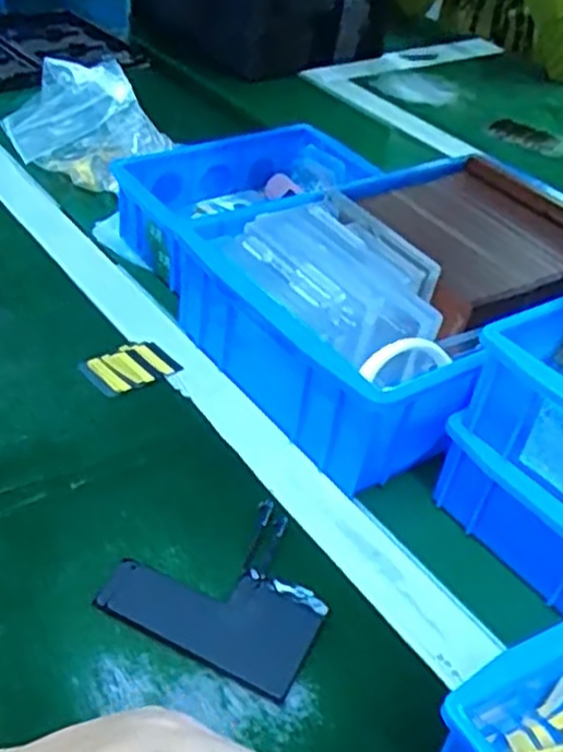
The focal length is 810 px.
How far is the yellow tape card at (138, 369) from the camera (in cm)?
54.1
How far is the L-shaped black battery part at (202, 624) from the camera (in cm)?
41.8
